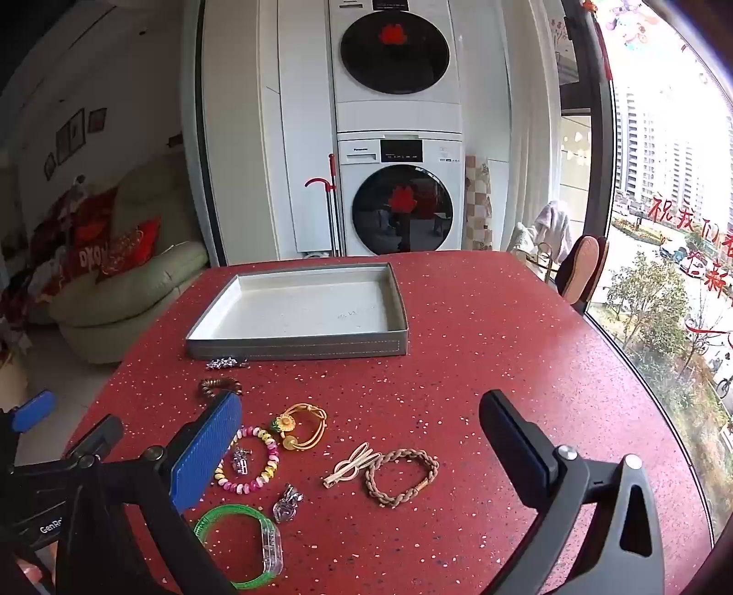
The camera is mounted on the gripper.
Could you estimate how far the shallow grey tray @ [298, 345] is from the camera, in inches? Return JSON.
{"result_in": 12.8}
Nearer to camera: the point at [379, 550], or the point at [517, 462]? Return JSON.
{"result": "point at [517, 462]"}
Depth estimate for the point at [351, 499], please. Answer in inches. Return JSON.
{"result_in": 7.4}
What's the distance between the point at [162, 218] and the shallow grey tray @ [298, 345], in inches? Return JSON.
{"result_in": 59.3}
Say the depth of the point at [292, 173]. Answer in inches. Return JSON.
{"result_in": 48.9}
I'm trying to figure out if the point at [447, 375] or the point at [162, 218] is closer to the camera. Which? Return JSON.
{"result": "point at [447, 375]"}
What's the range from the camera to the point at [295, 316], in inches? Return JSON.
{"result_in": 16.4}
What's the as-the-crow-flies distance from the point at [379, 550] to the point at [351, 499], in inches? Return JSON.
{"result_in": 2.0}
